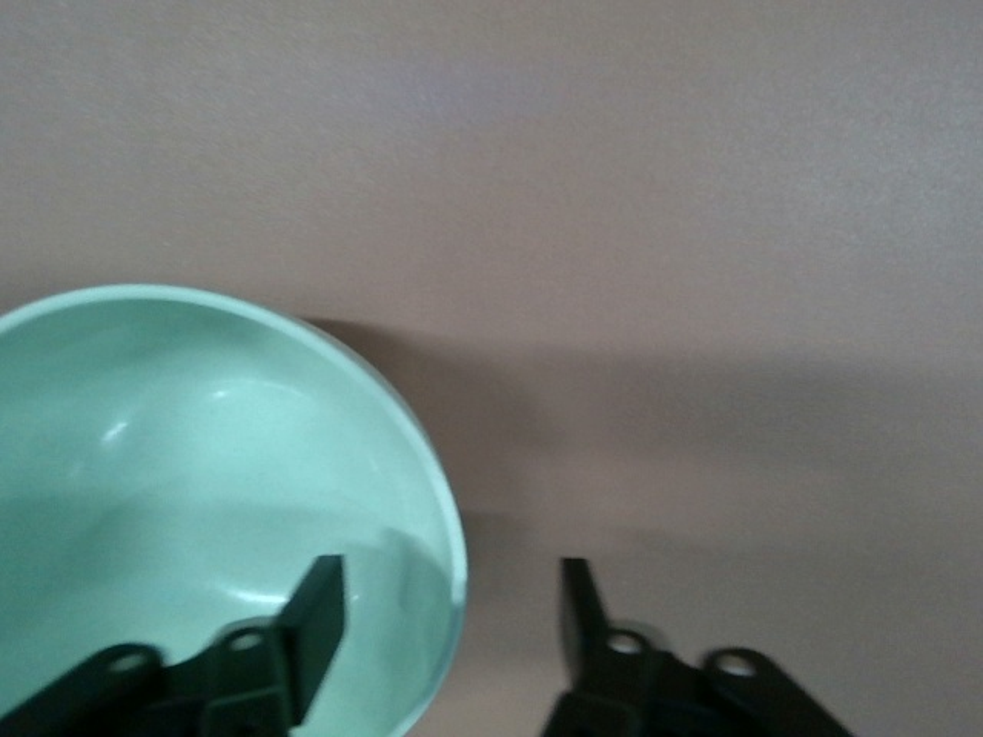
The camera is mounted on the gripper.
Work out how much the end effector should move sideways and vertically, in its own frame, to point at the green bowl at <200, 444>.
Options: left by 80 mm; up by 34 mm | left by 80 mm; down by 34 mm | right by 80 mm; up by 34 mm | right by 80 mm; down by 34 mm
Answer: left by 80 mm; up by 34 mm
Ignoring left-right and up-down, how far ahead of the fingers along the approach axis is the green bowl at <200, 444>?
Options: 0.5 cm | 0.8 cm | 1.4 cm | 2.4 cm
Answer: 2.4 cm
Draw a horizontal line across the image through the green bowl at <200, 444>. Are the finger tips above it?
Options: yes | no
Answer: no
